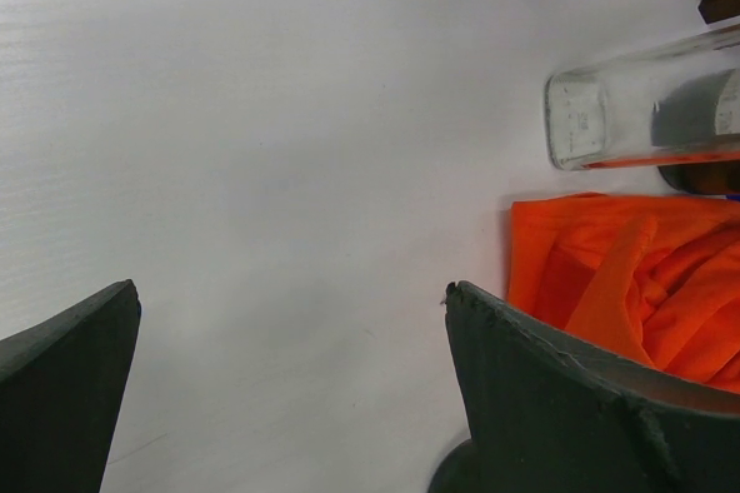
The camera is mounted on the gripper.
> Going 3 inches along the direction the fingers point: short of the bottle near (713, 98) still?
Yep.
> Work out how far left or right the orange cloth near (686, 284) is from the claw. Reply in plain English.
Measured sideways from the fingers, the position of the orange cloth near (686, 284) is 8.5 inches right.
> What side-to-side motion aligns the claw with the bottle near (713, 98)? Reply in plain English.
With respect to the gripper tips, the lateral displacement of the bottle near (713, 98) is 9.4 inches right.
